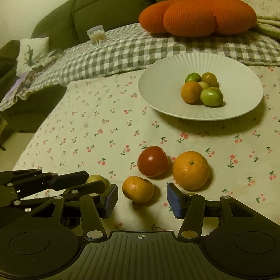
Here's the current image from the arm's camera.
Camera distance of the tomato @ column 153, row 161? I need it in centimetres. ~18.0 cm
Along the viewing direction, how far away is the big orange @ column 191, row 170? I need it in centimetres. ~15.4 cm
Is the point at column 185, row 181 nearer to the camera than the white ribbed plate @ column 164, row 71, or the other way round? the point at column 185, row 181
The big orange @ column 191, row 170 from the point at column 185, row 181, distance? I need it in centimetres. ~1.3 cm
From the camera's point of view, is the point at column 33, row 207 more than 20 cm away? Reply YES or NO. NO
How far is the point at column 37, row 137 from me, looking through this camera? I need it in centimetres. ~36.0 cm
